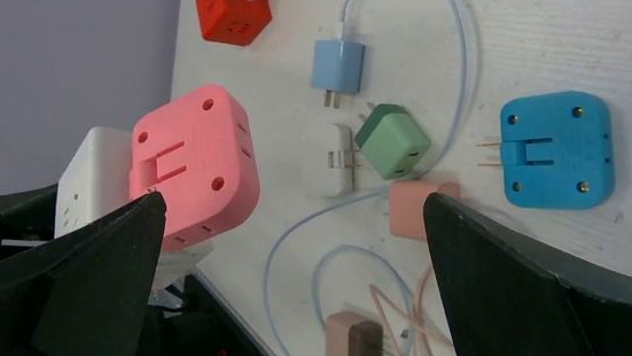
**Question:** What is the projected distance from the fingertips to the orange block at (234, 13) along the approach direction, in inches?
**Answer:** 13.0 inches

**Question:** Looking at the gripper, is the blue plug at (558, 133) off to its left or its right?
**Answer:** right

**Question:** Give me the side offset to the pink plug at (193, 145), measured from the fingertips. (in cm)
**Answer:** 4.3 centimeters to the left

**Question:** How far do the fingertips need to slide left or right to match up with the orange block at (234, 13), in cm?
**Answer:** 6.6 centimeters to the left

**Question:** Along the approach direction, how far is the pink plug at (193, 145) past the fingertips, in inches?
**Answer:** 1.6 inches

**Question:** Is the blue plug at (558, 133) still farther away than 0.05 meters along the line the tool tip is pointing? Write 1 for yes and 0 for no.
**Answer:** 1

